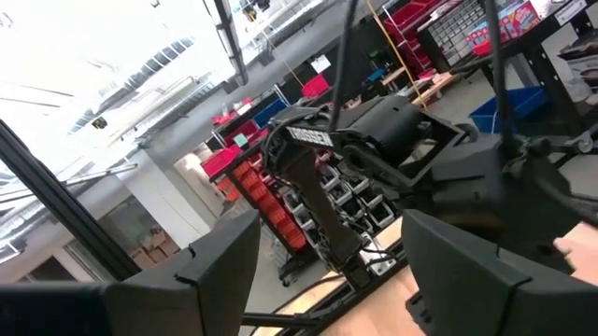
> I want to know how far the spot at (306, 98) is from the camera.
about 2.3 meters
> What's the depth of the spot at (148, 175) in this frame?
about 5.1 meters
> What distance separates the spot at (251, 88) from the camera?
about 5.1 meters
